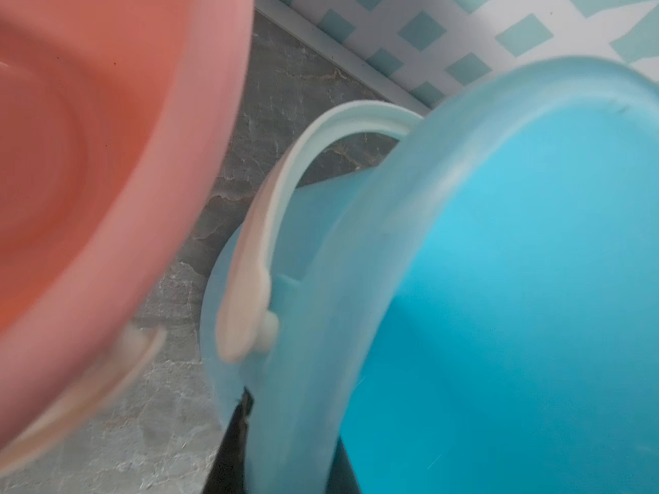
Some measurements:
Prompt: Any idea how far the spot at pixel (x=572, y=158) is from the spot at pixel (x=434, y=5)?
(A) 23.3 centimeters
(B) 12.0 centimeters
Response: A

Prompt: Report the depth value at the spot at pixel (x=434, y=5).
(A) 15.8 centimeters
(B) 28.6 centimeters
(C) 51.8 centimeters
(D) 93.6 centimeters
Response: B

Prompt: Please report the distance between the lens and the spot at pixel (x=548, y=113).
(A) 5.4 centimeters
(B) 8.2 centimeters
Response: B

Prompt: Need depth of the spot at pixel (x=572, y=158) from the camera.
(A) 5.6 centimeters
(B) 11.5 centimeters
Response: B

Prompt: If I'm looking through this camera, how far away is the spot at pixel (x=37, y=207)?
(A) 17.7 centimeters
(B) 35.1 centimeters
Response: A

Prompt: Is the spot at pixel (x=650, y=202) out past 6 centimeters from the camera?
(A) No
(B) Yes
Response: B

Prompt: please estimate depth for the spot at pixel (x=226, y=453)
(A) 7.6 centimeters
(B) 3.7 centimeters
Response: A

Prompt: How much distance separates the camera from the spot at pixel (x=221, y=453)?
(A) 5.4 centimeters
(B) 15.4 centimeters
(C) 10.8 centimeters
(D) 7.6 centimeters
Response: D

